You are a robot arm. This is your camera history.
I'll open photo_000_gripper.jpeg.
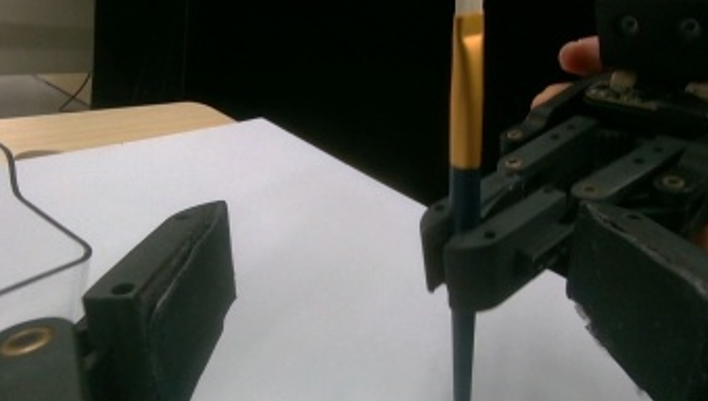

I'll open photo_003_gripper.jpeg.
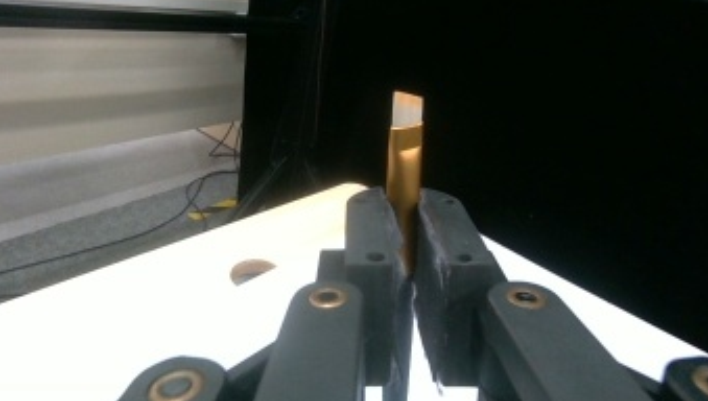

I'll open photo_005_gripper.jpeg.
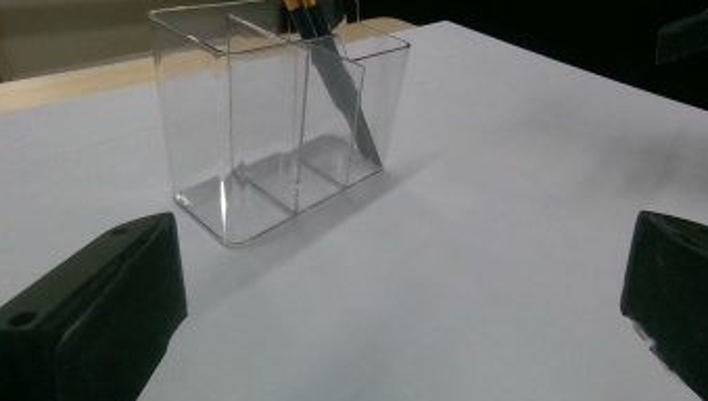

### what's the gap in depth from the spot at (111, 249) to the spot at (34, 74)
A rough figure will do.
About 122 cm

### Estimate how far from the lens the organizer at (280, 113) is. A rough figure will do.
About 21 cm

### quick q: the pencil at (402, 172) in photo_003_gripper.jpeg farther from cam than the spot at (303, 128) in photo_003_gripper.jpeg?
No

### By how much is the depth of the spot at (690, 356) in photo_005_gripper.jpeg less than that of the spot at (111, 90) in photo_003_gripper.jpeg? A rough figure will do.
132 cm

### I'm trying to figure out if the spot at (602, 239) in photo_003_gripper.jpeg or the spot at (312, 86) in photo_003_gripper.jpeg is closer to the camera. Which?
The spot at (602, 239) in photo_003_gripper.jpeg

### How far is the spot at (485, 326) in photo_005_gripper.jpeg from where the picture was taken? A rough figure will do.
About 21 cm

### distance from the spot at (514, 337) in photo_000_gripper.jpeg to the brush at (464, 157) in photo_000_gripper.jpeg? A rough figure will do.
About 27 cm

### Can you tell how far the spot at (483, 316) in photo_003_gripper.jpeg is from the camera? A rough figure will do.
About 7 cm

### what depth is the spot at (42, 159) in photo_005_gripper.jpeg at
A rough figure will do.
About 27 cm

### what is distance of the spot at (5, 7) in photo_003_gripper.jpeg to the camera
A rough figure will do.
About 75 cm

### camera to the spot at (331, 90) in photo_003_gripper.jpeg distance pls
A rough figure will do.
About 148 cm

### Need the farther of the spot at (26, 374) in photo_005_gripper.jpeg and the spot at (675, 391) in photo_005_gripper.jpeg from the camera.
The spot at (675, 391) in photo_005_gripper.jpeg

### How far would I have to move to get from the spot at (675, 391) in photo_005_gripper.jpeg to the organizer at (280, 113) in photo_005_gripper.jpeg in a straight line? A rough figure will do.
About 21 cm

